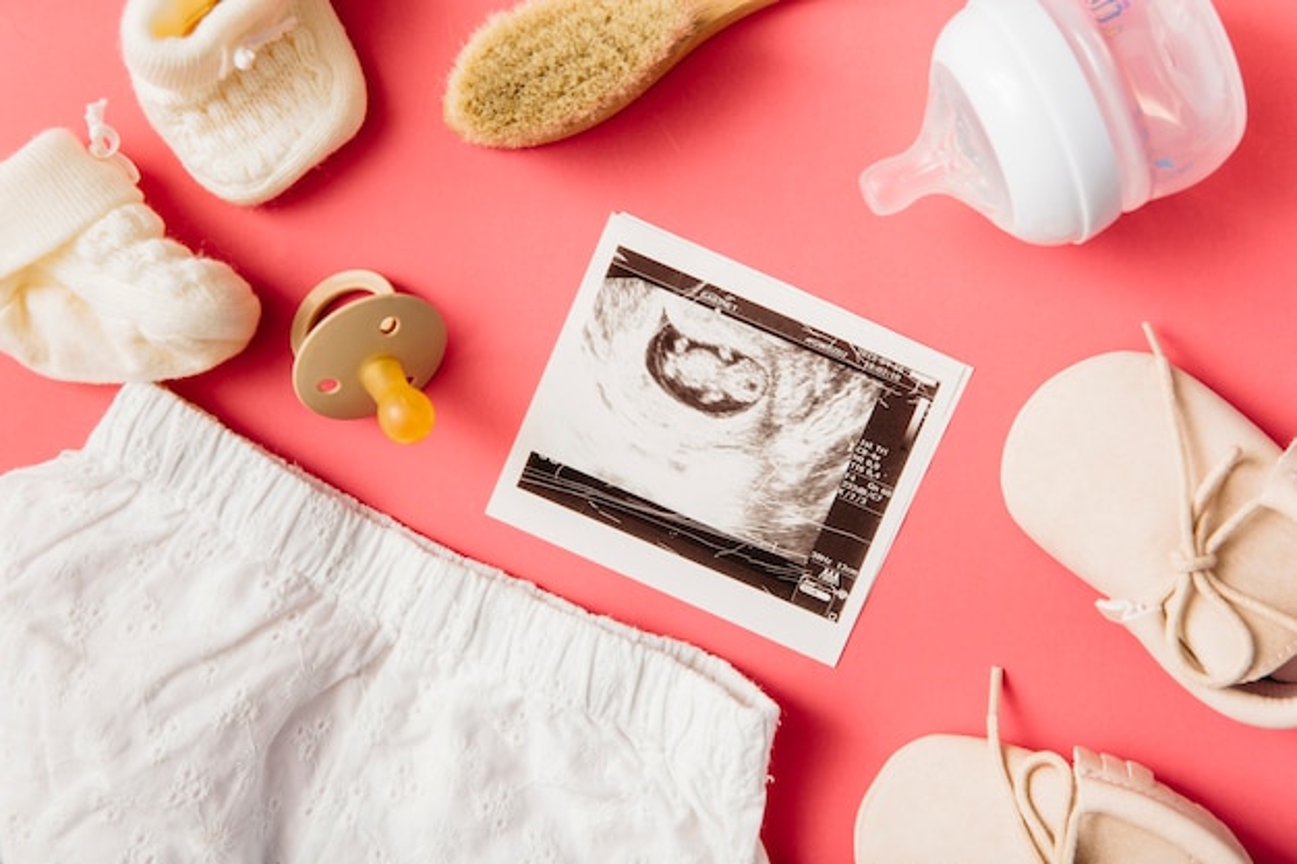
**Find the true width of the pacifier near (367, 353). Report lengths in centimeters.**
4.1 centimeters

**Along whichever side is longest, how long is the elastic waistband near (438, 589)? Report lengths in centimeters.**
19.9 centimeters

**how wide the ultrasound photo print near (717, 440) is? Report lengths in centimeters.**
10.3 centimeters

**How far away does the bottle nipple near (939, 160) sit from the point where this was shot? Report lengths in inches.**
15.8 inches

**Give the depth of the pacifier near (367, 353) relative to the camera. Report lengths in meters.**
0.404 meters

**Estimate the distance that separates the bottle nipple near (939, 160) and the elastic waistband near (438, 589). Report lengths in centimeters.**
17.4 centimeters

